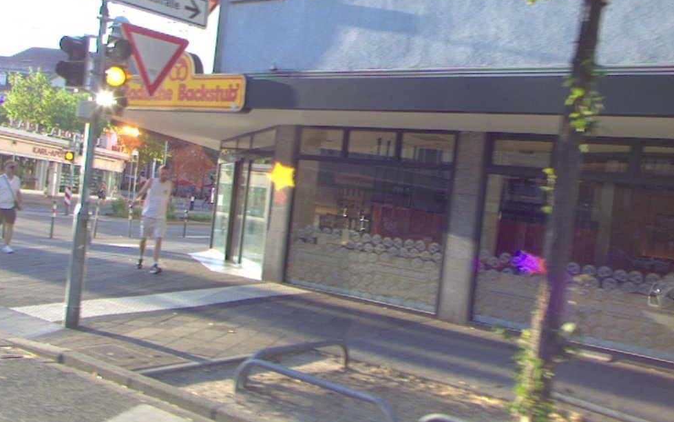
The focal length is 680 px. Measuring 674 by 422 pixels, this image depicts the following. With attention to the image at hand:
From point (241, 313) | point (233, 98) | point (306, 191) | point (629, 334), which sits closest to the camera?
point (629, 334)

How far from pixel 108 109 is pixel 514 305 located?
5.77 meters

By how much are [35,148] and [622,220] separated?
39644 mm

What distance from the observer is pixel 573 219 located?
460cm

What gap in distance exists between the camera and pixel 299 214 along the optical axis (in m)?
12.0

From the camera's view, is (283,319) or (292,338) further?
(283,319)

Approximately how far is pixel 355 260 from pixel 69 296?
4.26m

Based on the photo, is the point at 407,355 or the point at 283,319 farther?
the point at 283,319

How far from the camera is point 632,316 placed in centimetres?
843

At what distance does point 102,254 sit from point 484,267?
28.1 feet

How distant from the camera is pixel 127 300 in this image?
30.4ft

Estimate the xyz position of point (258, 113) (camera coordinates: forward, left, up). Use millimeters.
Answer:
(11074, 1248, 1502)

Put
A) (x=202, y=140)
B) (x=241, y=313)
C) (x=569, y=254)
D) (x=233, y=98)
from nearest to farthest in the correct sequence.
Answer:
(x=569, y=254) → (x=241, y=313) → (x=233, y=98) → (x=202, y=140)

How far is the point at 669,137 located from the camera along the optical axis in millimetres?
8112

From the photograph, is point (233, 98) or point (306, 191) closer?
point (233, 98)

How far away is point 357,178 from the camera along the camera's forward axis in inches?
872

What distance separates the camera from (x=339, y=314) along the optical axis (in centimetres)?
954

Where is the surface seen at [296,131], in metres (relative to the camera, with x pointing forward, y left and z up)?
(11.83, 0.69, 1.31)

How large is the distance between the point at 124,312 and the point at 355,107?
12.7ft

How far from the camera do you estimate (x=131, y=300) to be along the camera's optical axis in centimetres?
930

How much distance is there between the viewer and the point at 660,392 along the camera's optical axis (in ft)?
22.8

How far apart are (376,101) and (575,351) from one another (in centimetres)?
487

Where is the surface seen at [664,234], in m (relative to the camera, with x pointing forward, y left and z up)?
(17.77, -8.77, -0.60)
